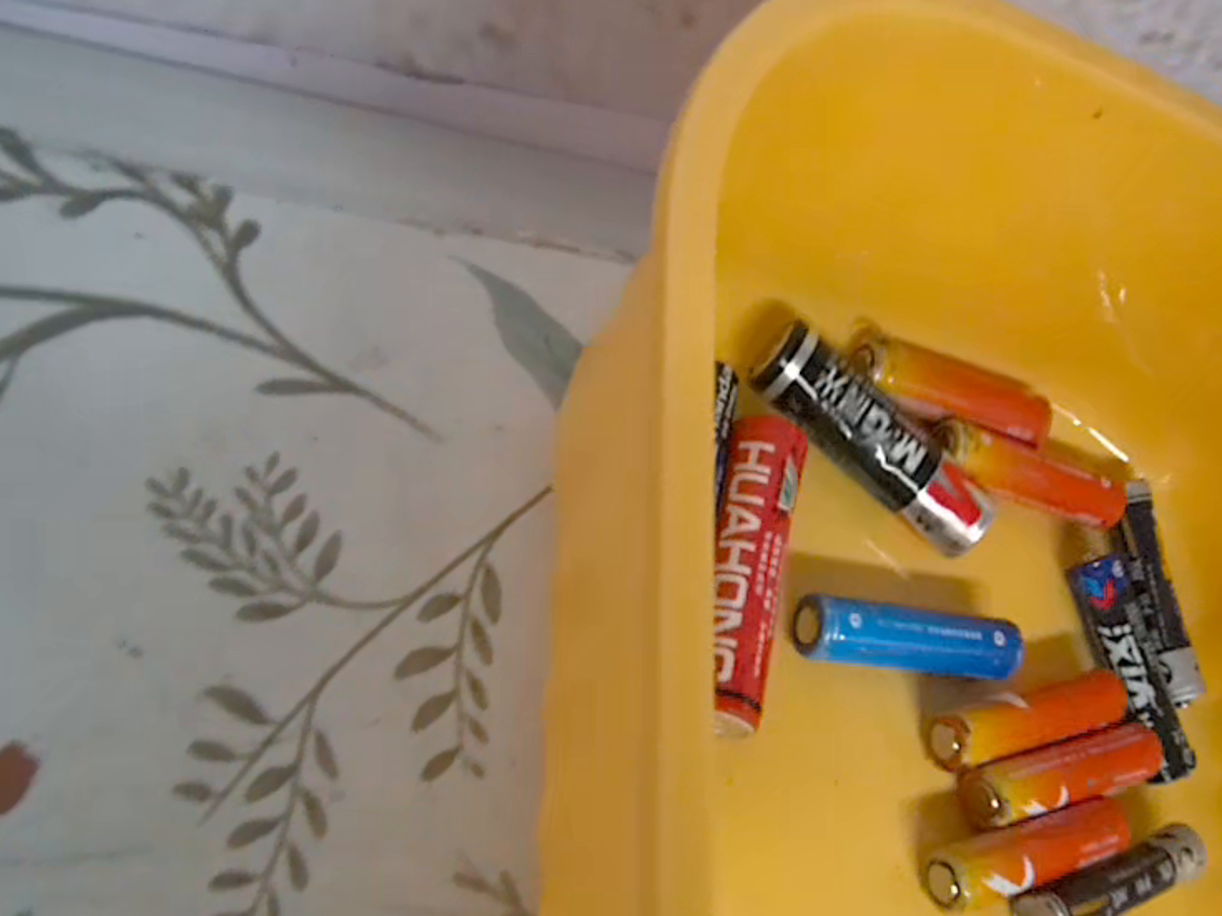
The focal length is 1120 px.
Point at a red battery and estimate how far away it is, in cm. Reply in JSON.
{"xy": [765, 443], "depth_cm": 17.4}
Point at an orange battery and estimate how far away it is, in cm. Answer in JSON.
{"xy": [998, 866], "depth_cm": 18.1}
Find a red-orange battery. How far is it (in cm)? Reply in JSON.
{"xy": [1108, 762], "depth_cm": 19.6}
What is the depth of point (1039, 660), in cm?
20.4
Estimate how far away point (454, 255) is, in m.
0.169
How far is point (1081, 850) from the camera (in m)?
0.190
